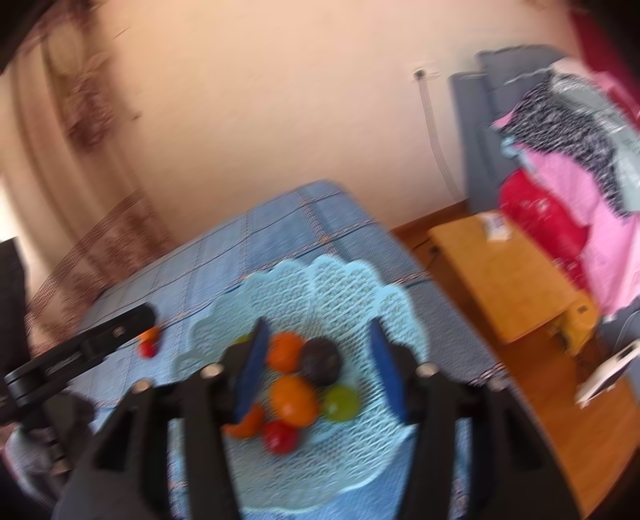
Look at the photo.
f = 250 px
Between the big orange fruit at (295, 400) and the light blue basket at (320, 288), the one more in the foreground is the big orange fruit.
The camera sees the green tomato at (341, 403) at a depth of 5.8 inches.
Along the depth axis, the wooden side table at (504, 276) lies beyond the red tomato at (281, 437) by 20.2 inches.
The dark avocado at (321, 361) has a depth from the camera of 6.7 inches.
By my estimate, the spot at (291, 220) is 16.3 inches from the camera.
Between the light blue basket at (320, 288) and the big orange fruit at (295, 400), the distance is 4.3 inches.
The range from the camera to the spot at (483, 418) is 2.1 inches.
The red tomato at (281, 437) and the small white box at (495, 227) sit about 38.8 inches from each other.
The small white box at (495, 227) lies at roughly 30.1 inches from the camera.
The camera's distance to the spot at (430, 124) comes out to 41.6 inches.
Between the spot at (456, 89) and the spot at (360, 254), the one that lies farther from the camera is the spot at (456, 89).
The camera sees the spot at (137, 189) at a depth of 36.6 inches.
